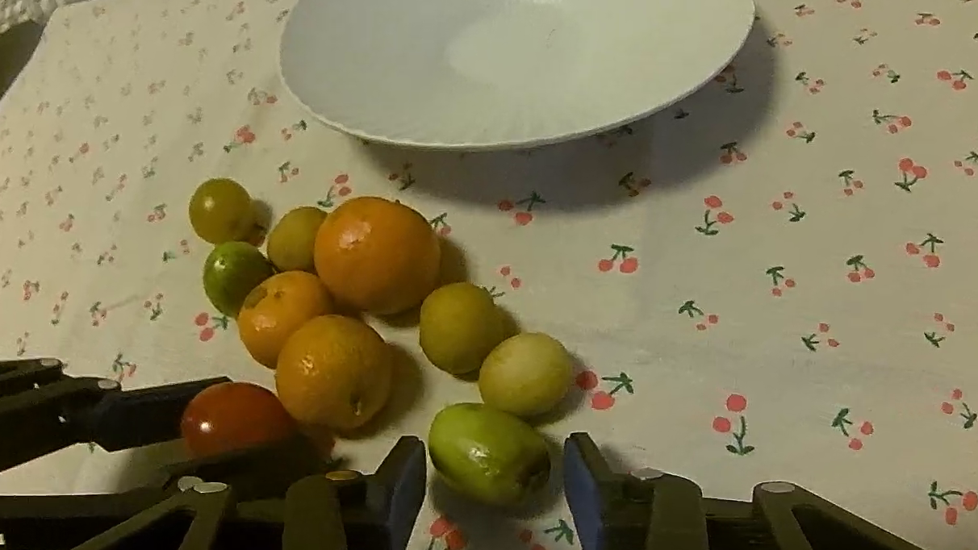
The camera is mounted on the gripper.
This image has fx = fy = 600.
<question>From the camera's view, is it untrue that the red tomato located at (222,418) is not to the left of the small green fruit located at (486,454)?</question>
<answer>Yes</answer>
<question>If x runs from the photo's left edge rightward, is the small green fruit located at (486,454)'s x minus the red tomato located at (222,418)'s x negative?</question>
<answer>No</answer>
